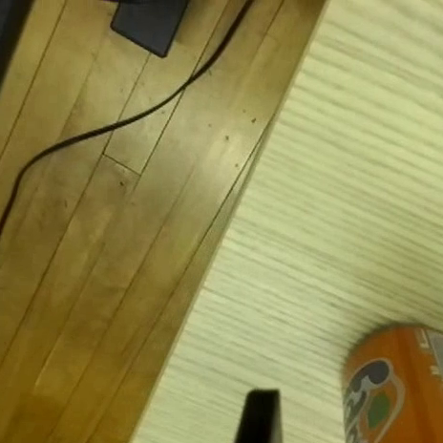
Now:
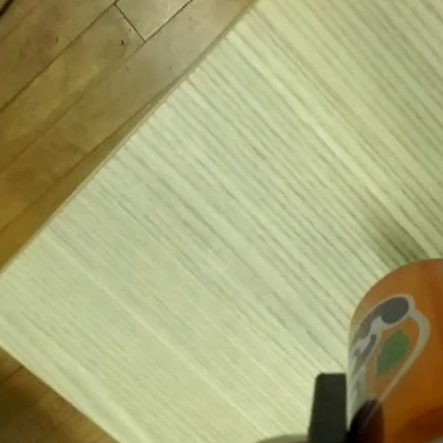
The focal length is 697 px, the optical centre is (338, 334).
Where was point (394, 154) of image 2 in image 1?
[390, 280]
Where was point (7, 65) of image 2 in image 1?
[32, 242]
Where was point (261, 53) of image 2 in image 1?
[253, 248]
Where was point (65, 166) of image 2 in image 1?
[111, 308]
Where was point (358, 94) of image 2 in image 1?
[342, 247]
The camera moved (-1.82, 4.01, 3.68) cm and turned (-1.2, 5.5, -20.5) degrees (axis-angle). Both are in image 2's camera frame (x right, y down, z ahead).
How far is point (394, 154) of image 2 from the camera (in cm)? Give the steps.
Match in image 1: (390, 280)
Lens distortion: small
With the camera's turn undone = (390, 280) rotated by (1.2, -5.5, 20.5) degrees = (343, 276)
Disparity in y = 276 − 154 = 122 px
Pixels from centre = 276 − 334 = -58 px
Depth = (focal length × move down − pixels from centre × move ahead) / disparity = (697 × 4.01 − (-58) × 3.68) / 122 = (2794.97 − (-213.44)) / 122 = 3008.41 / 122 = 24.7 cm
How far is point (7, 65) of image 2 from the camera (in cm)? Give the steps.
Match in image 1: (32, 242)
Lens distortion: small
With the camera's turn undone = (32, 242) rotated by (1.2, -5.5, 20.5) degrees = (6, 104)
Disparity in y = 104 − 65 = 39 px
Pixels from centre = 104 − 334 = -230 px
Depth = (focal length × move down − pixels from centre × move ahead) / disparity = (697 × 4.01 − (-230) × 3.68) / 39 = (2794.97 − (-846.4)) / 39 = 3641.37 / 39 = 93.4 cm
